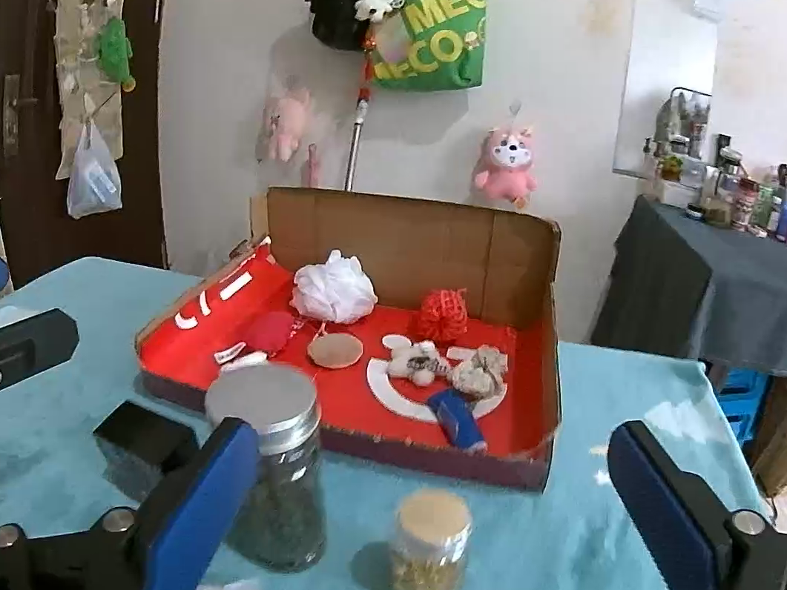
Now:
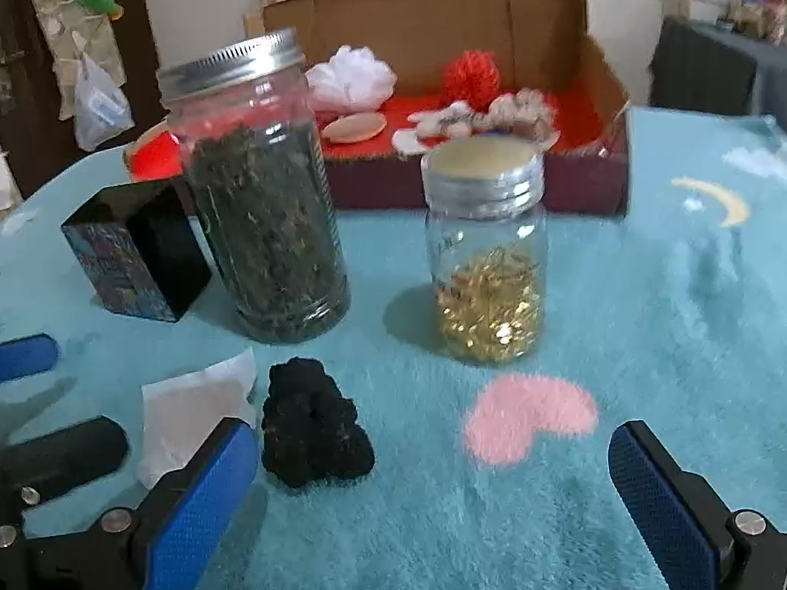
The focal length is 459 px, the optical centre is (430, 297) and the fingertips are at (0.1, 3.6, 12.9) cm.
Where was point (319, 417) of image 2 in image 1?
out of view
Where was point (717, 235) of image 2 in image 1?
[613, 513]
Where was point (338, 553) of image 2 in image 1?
out of view
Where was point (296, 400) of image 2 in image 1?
out of view
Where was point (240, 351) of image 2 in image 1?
[245, 571]
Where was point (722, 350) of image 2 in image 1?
out of view
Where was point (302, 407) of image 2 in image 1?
out of view
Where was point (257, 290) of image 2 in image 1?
[266, 546]
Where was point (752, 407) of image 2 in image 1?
out of view
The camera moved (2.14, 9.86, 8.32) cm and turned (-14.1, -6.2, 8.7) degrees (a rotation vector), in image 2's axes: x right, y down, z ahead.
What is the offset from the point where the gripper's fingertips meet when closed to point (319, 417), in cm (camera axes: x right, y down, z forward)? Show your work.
Match in image 1: out of view, so can't triangulate
Depth ≈ 13.3 cm
Right of the camera ≈ -3.4 cm
Down from the camera ≈ 3.7 cm
Offset = (right, down, depth) − fingertips = (-3.4, 3.7, 13.3) − (0.1, 3.6, 12.9) = (-3.5, 0.1, 0.4) cm
Between the fingers? maybe
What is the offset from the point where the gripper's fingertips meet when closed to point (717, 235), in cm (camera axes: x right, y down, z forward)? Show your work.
Match in image 1: (613, 513)
Lens distortion: too large to triangulate
Depth ≈ 22.9 cm
Right of the camera ≈ 16.8 cm
Down from the camera ≈ -3.6 cm
Offset = (right, down, depth) − fingertips = (16.8, -3.6, 22.9) − (0.1, 3.6, 12.9) = (16.7, -7.2, 10.0) cm
Between the fingers? no
